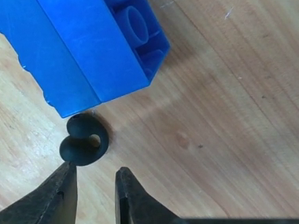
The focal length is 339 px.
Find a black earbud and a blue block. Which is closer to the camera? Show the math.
Black earbud: at (85, 139), depth ≈ 16.2 cm
Blue block: at (69, 29), depth ≈ 10.4 cm
Comparison: 10.4 < 16.2
Closer to the camera: blue block
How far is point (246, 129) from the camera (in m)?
0.139
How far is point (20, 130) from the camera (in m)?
0.185
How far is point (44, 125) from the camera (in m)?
0.177
